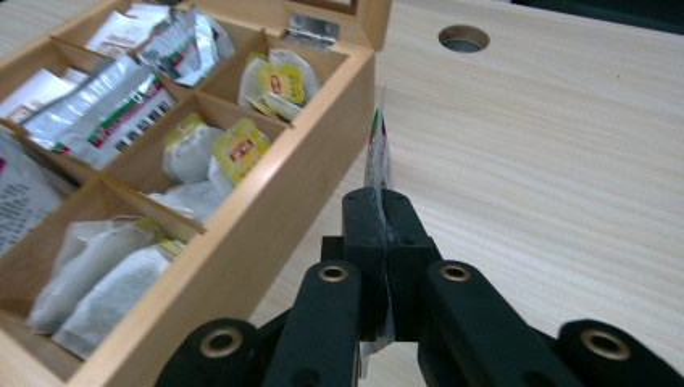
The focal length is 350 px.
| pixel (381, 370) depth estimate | 18.3 centimetres |
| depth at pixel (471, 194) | 24.2 centimetres |
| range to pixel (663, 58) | 31.2 centimetres |
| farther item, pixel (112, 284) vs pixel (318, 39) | pixel (318, 39) |
